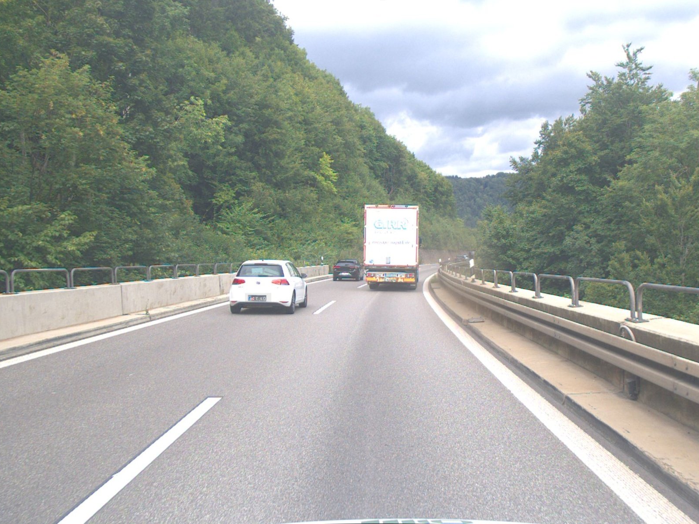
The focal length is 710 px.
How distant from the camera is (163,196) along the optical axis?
27.3 meters

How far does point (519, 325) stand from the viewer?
43.8 feet

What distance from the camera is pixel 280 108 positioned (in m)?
71.1

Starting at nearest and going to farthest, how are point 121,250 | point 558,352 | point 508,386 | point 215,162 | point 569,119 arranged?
point 508,386 < point 558,352 < point 121,250 < point 215,162 < point 569,119

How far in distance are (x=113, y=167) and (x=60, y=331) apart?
375 inches

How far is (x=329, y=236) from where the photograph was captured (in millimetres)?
76466

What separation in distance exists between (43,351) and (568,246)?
42.1 m

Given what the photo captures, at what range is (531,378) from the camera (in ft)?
29.9

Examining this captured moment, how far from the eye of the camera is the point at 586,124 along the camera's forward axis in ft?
180

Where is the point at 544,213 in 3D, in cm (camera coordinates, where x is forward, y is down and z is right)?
(5618, -370, 1566)

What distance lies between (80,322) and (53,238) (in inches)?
236

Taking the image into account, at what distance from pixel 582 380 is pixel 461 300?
15.7 metres

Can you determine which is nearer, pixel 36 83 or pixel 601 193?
pixel 36 83

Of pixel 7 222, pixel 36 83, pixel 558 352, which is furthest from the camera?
pixel 36 83

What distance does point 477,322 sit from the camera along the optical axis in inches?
627

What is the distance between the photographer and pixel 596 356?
28.3 feet

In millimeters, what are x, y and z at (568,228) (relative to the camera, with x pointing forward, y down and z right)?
(53748, -2502, 16890)

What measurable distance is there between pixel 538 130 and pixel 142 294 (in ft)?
220

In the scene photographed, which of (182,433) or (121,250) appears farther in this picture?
(121,250)

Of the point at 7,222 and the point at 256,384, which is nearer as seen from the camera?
the point at 256,384

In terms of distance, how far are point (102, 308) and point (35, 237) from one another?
13.6 feet

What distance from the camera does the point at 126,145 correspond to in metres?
24.6

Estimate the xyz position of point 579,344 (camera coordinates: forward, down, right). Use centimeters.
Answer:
(870, 98, 286)
